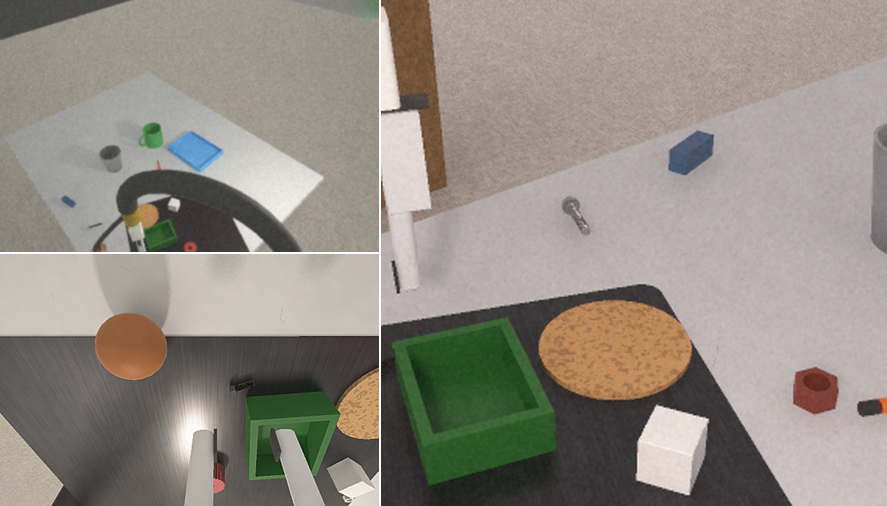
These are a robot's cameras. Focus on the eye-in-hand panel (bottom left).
(1) left or right to line up w/ the nut at pixel <347, 499>?
Solution: Right
(2) does the gripper need to shift left to line up with the ball at pixel <131, 346>
Solution: Yep
(3) tool tip to the block at pixel <350, 478>, distance please
Solution: 0.190 metres
(4) Relative to the gripper, how far over to the left or right is the tray at pixel <288, 413>?
Solution: Right by 0.042 metres
(5) How much reach is still needed along the approach axis to get level with the bolt at pixel <240, 387>?
Solution: 0.051 metres
(6) How far forward along the gripper's pointing direction does the tray at pixel <288, 413> sit relative to the gripper's fingertips?
Solution: 0.032 metres
(7) Forward gap along the gripper's pointing direction between gripper tips and the ball at pixel <131, 346>?
Solution: 0.013 metres
